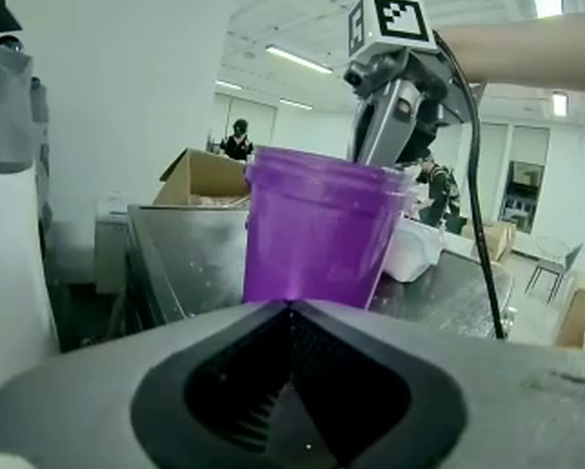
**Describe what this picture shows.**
A gripper's wrist camera looks at a purple bucket on a metal table, with another gripper reaching over it, an open cardboard box behind, and people in the background of a bright room.

**Please verify whether the lens is less than 90 centimetres from the point at (456, 275).**
yes

**Is the gap between the camera and the bucket near (320, 229) smaller than 9.9 centimetres?**
no

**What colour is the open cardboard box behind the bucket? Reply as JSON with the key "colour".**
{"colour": "brown"}

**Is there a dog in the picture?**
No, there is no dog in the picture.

